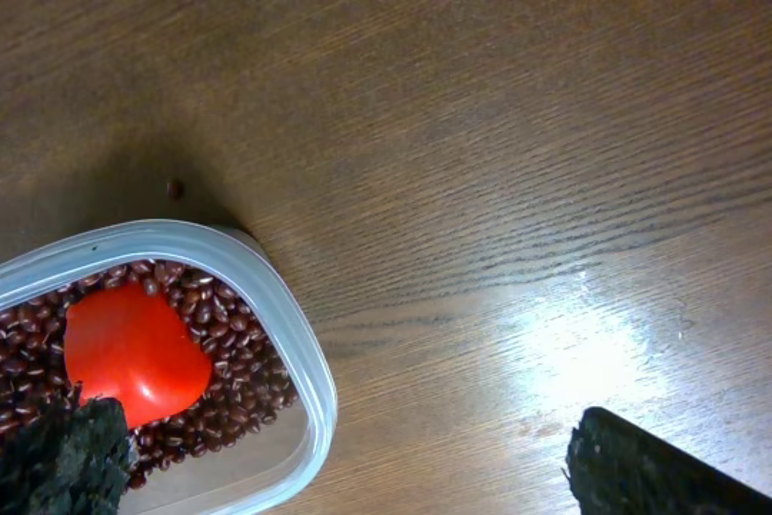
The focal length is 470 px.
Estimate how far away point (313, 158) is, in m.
0.203
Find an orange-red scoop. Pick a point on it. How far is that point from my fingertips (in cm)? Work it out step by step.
Where the fingertips would meet: at (355, 426), depth ≈ 9.5 cm
Orange-red scoop: at (136, 362), depth ≈ 16.9 cm
Forward = object depth - fingertip depth = 16.9 - 9.5 = 7.4 cm
Right of the fingertips ≈ -8.0 cm
Down from the fingertips ≈ 0.4 cm
Straight-line distance = √(forward² + right² + down²) = √(7.4² + (-8.0)² + 0.4²) = 10.9 cm
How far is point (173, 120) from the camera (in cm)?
19.6
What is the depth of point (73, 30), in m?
0.183
